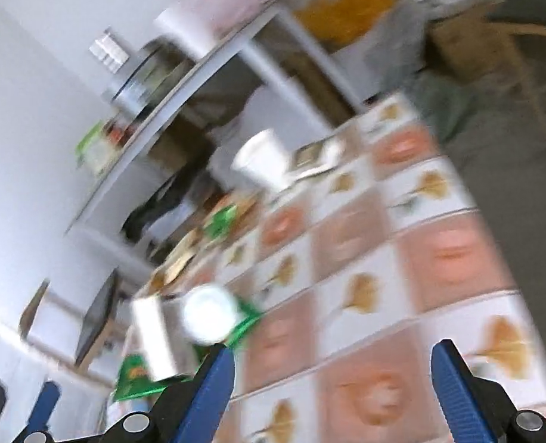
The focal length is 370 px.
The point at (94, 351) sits 129.6 centimeters from the camera.
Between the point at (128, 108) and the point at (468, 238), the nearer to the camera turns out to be the point at (468, 238).
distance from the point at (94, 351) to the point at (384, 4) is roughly 192.4 centimeters
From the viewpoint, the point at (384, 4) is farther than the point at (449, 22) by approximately 33.9 centimeters.
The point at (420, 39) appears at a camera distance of 112.3 centimeters.
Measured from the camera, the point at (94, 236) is 151.1 centimeters away.
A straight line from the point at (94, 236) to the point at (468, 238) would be 157.5 centimeters long.
